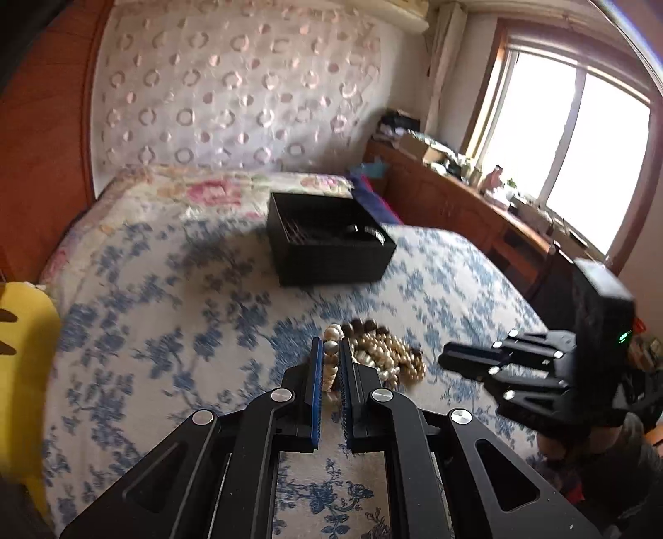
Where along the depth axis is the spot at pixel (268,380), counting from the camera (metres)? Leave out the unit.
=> 0.19
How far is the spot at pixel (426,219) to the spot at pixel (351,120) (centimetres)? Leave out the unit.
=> 112
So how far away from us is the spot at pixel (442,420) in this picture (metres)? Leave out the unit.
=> 0.07
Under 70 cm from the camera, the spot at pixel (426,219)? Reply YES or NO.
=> NO.
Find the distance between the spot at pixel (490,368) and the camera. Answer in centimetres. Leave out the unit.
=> 16
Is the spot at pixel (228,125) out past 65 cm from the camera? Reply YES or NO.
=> YES.
